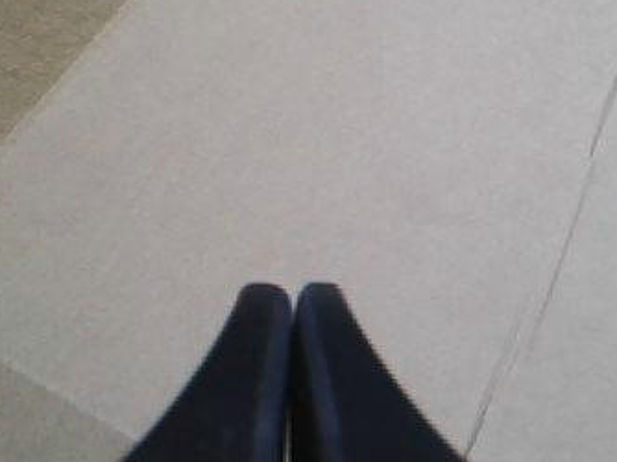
The distance between the lens and the flat lid panel at 394,78 is 35.6 cm.
The estimated depth of pixel 130,191 from the camera is 32.0 cm.
Pixel 255,429 has a depth from the camera of 8.7 cm.
The estimated depth of pixel 309,80 from the camera is 35.2 cm.
